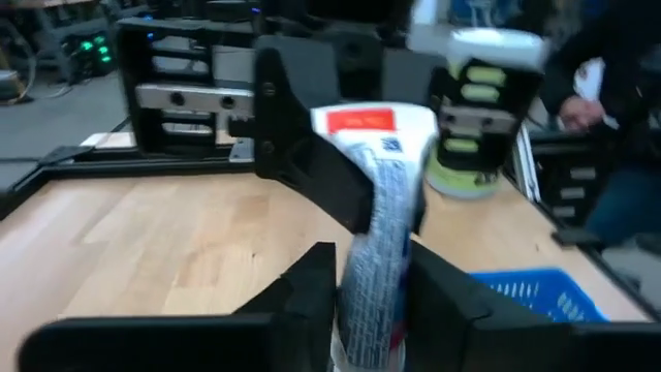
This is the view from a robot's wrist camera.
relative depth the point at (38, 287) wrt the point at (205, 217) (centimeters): -10
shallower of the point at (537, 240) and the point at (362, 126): point at (362, 126)
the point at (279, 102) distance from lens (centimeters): 13
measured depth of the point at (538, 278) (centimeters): 29
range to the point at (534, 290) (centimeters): 29
